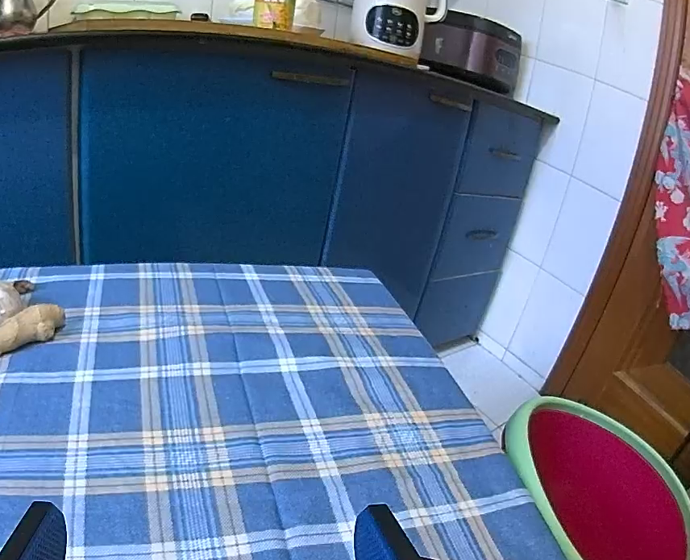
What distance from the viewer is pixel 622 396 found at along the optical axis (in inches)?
50.27

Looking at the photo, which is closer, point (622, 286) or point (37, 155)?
point (37, 155)

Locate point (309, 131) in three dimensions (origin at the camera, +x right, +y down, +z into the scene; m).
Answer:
(-0.050, -0.251, 0.819)

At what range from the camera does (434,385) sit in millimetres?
405

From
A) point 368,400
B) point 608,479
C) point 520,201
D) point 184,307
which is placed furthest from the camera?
point 520,201

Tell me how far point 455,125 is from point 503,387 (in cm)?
79.9

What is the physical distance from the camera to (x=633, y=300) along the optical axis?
4.029 feet

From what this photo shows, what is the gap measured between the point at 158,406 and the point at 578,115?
138.7 centimetres

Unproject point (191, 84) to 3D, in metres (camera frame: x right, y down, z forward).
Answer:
(-0.196, -0.283, 0.643)

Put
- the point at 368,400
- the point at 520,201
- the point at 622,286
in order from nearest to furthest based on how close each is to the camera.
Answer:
the point at 368,400 → the point at 622,286 → the point at 520,201

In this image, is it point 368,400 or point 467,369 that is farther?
point 467,369

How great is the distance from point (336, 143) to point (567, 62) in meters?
0.879

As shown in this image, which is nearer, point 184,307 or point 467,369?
point 184,307

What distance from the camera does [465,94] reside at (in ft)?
3.426

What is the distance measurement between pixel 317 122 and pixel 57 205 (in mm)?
440

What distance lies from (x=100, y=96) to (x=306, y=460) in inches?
20.84

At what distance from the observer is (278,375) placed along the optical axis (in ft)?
1.206

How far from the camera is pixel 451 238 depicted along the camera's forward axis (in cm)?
126.2

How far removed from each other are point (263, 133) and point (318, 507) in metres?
0.624

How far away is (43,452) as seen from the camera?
0.243 metres

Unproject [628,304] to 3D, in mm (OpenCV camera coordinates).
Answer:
(807, 25, 1243)

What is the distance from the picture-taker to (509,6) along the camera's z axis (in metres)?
1.329

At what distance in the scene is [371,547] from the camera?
0.102m
